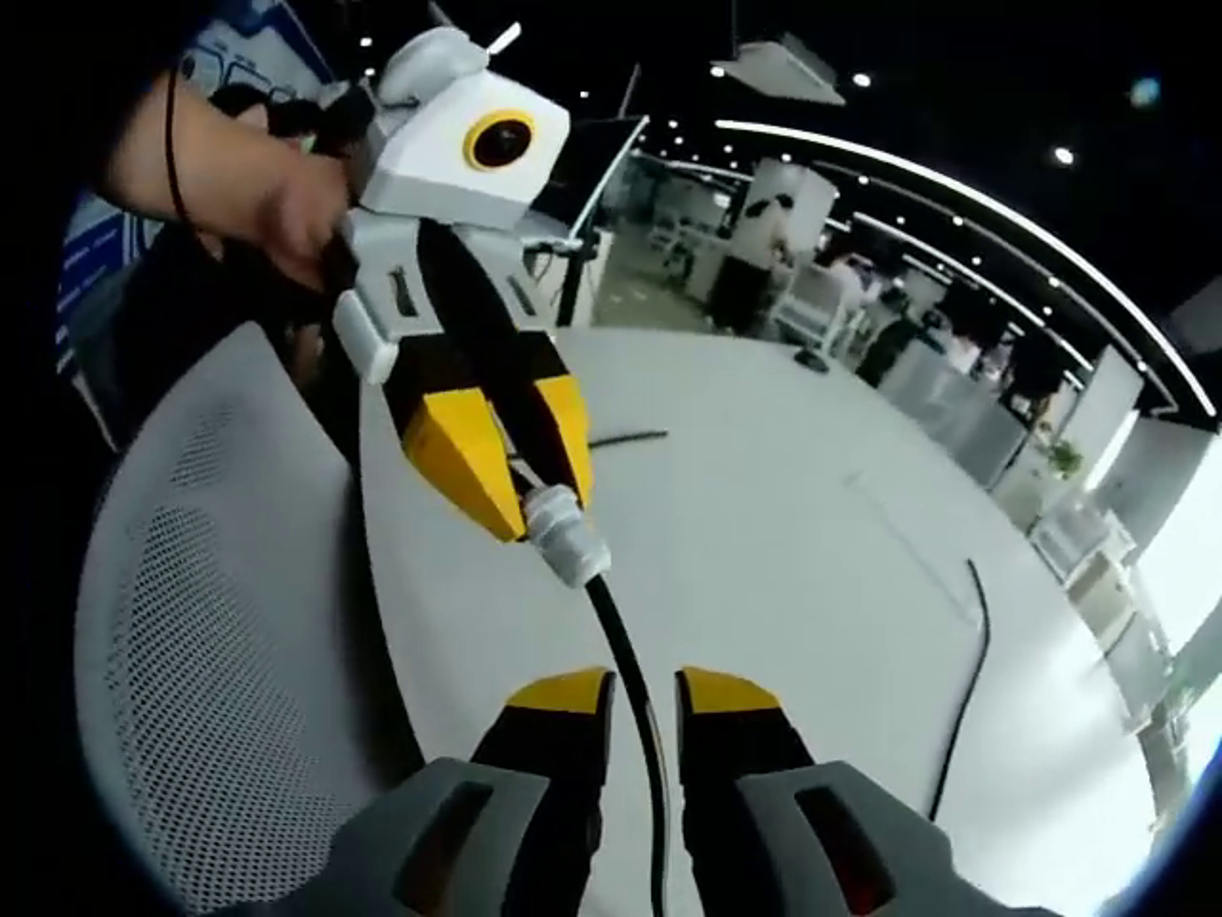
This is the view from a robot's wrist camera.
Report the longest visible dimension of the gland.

about 3.0 cm

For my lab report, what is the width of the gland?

about 1.7 cm

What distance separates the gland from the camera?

about 11.1 cm

